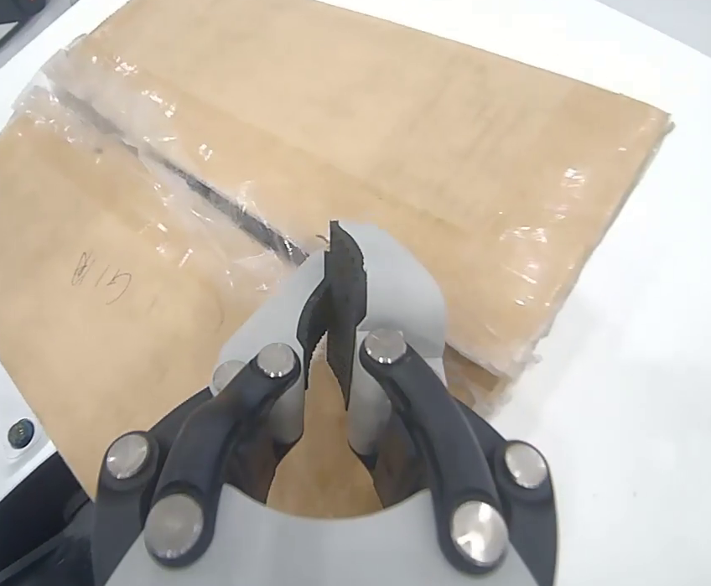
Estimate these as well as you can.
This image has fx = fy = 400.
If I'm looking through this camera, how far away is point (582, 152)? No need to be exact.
14 cm.
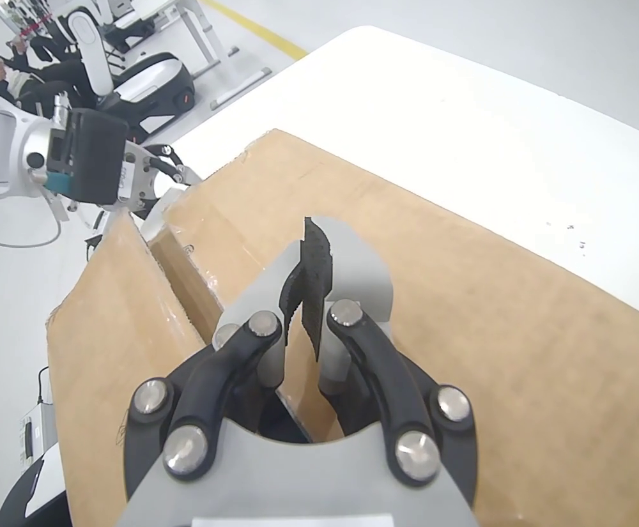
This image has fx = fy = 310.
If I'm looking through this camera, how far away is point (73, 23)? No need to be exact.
145 cm.
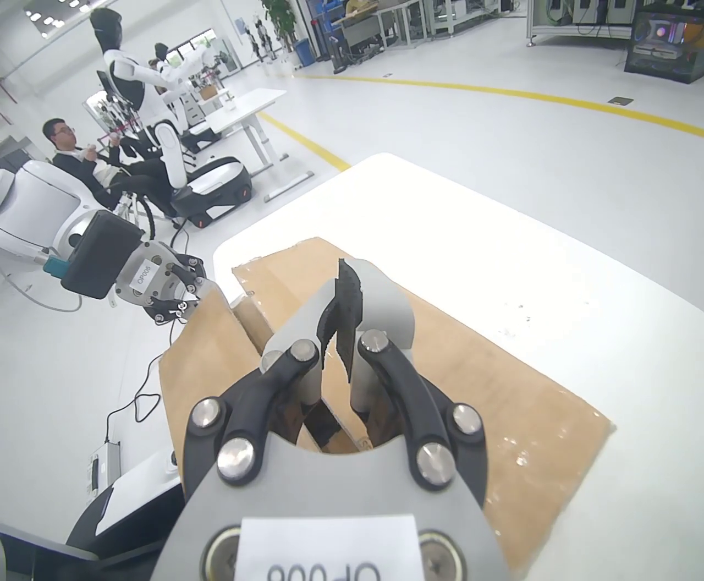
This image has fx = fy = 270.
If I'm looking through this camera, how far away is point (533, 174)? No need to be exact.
137 cm.
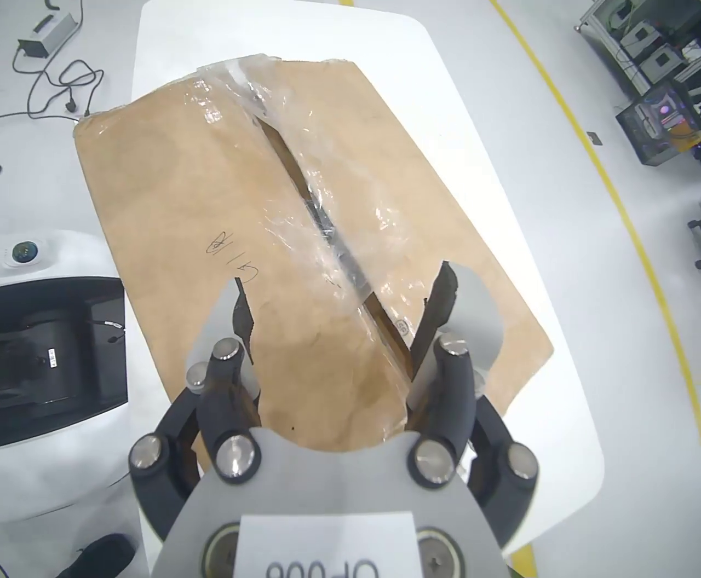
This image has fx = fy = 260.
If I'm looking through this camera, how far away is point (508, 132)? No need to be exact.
148 cm.
